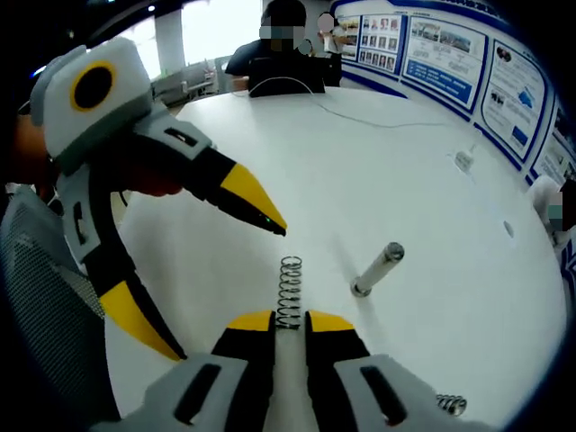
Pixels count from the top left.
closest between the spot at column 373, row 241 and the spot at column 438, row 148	the spot at column 373, row 241
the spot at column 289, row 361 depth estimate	10 cm
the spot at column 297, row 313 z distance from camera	12 cm
